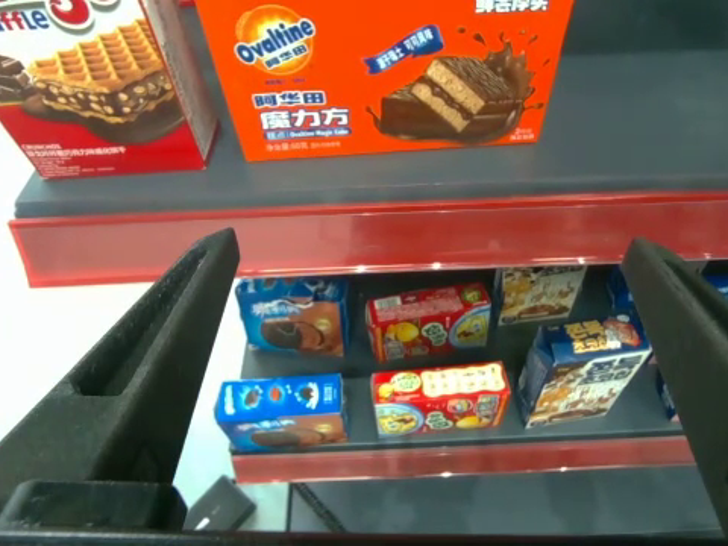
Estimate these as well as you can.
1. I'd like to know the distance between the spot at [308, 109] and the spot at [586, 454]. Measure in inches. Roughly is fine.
21 in
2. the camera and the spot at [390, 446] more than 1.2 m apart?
nope
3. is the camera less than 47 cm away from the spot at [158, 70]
yep
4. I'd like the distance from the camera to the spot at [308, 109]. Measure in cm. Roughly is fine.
26 cm
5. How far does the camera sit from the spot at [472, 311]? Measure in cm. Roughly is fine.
56 cm
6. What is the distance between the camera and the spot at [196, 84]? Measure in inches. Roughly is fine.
10 in
